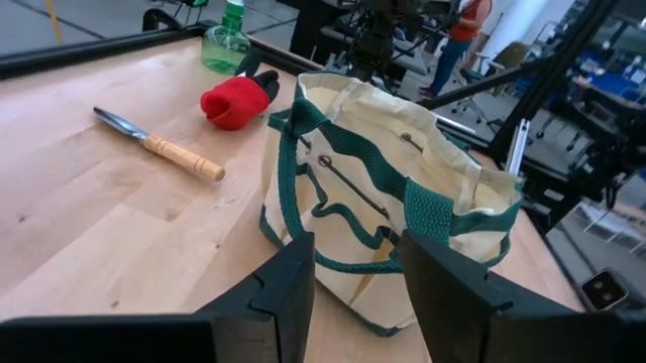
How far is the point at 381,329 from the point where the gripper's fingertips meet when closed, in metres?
0.173

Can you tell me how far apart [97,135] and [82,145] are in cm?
2.4

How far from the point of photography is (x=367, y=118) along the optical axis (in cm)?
27.0

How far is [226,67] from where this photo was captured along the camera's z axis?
588 mm

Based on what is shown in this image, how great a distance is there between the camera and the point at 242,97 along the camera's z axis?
42.4 centimetres

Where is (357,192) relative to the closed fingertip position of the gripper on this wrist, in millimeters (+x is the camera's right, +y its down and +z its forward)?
(7, -15, 64)

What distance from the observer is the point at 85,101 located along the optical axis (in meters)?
0.378

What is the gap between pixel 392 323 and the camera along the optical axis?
239 mm

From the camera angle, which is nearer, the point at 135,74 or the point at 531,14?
the point at 135,74

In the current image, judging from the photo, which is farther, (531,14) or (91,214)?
(531,14)

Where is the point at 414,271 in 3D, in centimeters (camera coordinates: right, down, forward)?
(2.5, 2.5, 9.3)

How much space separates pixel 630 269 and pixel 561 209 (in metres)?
2.729

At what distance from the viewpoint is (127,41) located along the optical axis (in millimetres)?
523

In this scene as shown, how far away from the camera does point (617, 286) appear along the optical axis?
0.362 m

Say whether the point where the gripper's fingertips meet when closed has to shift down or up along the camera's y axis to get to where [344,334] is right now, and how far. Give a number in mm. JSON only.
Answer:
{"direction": "down", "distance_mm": 97}

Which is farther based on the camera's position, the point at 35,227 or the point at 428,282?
the point at 35,227

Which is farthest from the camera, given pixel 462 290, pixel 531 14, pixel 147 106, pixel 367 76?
pixel 531 14

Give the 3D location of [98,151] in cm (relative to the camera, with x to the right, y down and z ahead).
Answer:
(-22.2, -3.2, 31.7)

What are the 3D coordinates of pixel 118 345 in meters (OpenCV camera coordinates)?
(-0.023, 0.018, 0.036)

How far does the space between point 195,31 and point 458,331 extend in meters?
0.795

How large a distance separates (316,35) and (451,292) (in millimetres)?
1088

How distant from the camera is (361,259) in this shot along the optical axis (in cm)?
19.2

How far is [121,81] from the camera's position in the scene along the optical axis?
17.48 inches

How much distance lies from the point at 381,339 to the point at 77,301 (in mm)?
213

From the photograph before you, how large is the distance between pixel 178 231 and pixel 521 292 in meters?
0.267

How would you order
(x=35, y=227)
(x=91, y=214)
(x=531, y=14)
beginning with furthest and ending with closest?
(x=531, y=14), (x=91, y=214), (x=35, y=227)

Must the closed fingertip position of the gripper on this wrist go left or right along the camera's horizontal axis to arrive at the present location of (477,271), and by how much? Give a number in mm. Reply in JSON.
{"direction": "right", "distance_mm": 24}
